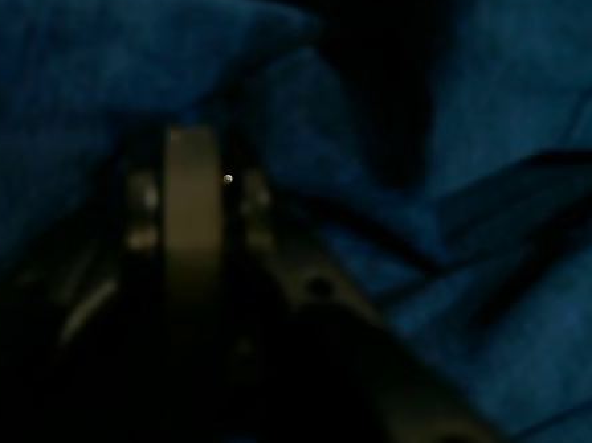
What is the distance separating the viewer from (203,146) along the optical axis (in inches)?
4.09

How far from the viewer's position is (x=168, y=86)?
112mm

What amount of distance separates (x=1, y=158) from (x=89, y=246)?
2.6cm

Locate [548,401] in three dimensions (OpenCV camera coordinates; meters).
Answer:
(0.044, 0.032, 0.137)

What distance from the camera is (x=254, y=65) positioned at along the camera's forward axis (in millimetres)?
118

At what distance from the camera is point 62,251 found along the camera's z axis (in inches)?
3.54

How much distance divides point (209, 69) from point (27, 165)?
0.033 meters

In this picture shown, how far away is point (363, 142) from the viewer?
0.122m

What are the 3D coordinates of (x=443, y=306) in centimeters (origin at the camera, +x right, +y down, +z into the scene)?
(2.5, 1.5, 13.2)

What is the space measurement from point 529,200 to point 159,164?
7.2cm

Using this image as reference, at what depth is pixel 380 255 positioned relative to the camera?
130mm

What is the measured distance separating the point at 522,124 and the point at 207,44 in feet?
0.182

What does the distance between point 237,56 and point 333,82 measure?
0.055ft

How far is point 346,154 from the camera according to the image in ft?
0.399

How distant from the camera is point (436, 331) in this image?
0.428 ft

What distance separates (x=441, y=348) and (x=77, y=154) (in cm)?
7.0

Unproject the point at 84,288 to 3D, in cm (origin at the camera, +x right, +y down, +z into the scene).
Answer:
(-2.6, 0.8, 8.5)

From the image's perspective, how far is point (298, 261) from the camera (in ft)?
0.299
